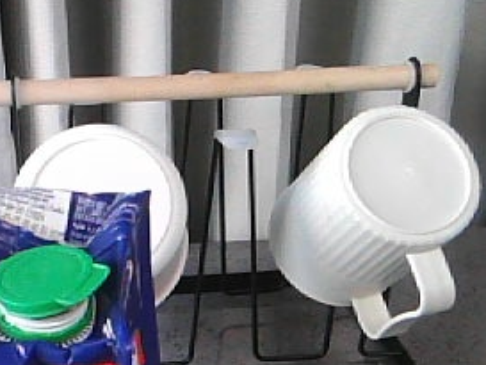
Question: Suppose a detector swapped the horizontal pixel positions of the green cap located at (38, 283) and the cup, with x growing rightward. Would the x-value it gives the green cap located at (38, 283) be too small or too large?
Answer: too large

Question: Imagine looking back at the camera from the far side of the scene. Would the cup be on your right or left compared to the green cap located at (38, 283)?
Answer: left

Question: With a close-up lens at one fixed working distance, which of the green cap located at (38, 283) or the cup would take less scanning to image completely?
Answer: the green cap

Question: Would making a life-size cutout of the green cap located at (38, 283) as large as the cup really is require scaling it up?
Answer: yes

